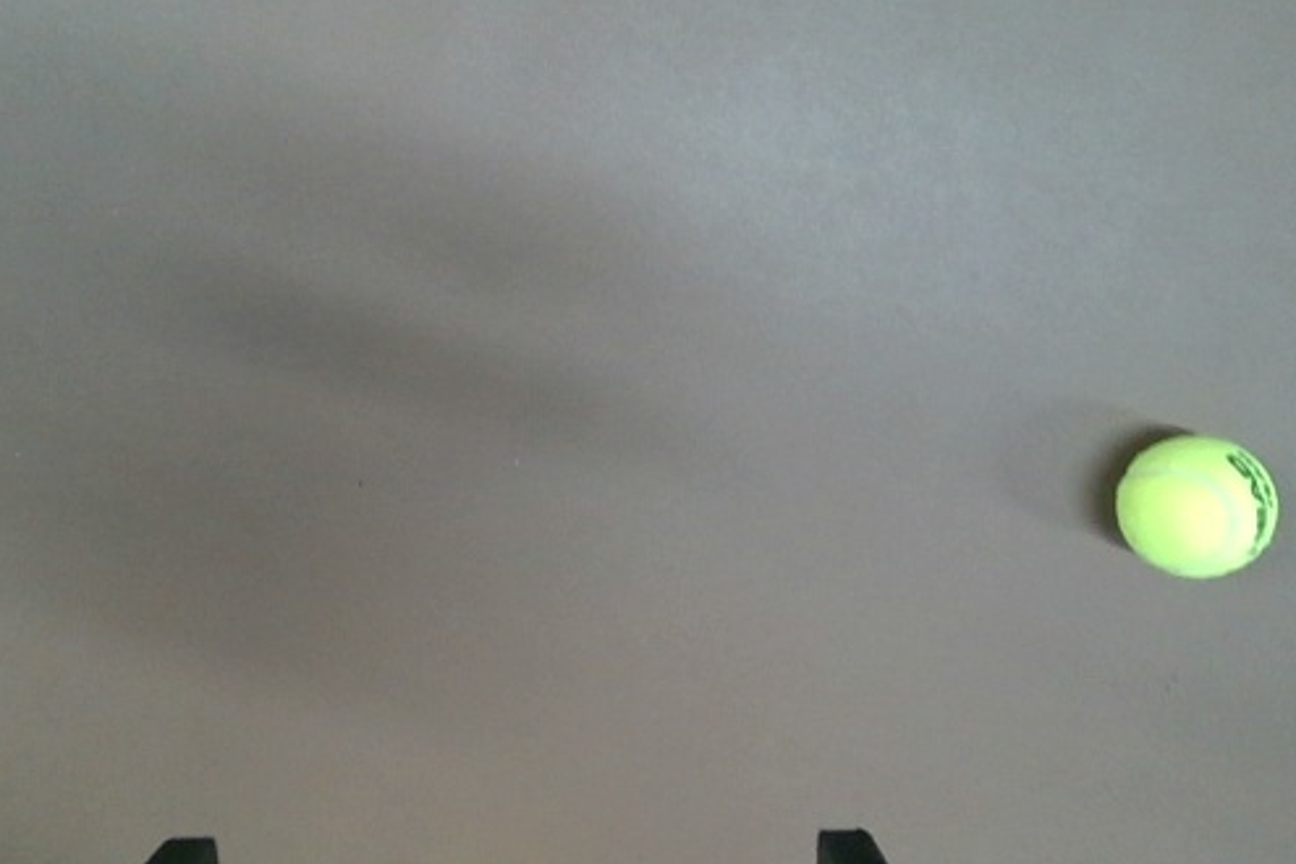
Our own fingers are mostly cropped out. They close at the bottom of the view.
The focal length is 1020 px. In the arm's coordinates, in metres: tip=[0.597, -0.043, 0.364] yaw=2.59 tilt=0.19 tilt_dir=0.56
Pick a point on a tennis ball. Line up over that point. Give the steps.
Tennis ball: at (1195, 498)
Where the gripper would land: (618, 395)
Gap right in the image ≈ 0.261 m
Gap up in the image ≈ -0.035 m
Image right, in the arm's axes = (cos(yaw), sin(yaw)) = (cos(2.59), sin(2.59)) = (-0.852, 0.524)
Image up, in the arm's axes = (-sin(yaw), cos(yaw)) = (-0.524, -0.852)
Move = gap right * image right + gap up * image up = 0.261 * (-0.852, 0.524) + (-0.035) * (-0.524, -0.852) = (-0.204, 0.167) m
New position = tip + move = (0.597, -0.043) + (-0.204, 0.167) = (0.393, 0.124) m
Distance to move = sqrt((-0.204)^2 + 0.167^2) = 0.264 m
Lined up before the move (within 0.02 m)? 0.264 >= 0.02, so no
